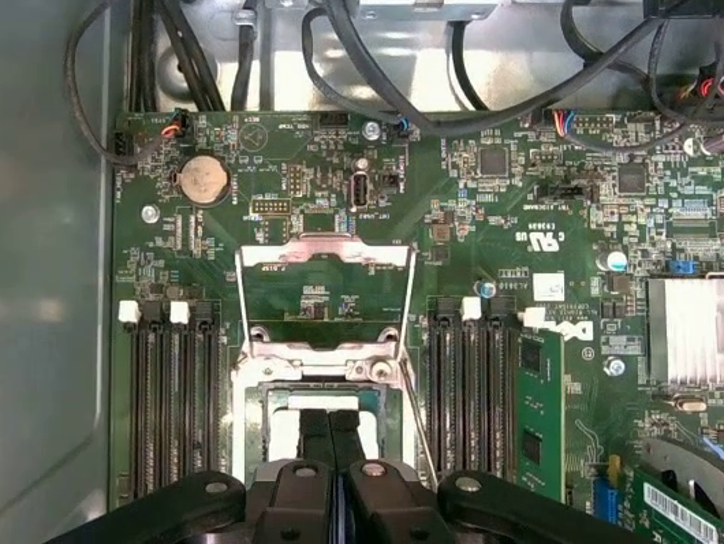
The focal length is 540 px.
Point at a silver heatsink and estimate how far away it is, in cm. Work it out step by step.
Pixel: (691, 312)
Endpoints: (693, 279), (693, 384)
Span in the image = 384 − 279 = 105 px
Actual span ≈ 4.1 cm
Depth = focal length × actual span ÷ span in the image = 540 × 4.1 ÷ 105 = 21.1 cm
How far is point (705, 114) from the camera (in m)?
0.223
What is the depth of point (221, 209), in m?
0.232
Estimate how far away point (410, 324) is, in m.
0.227
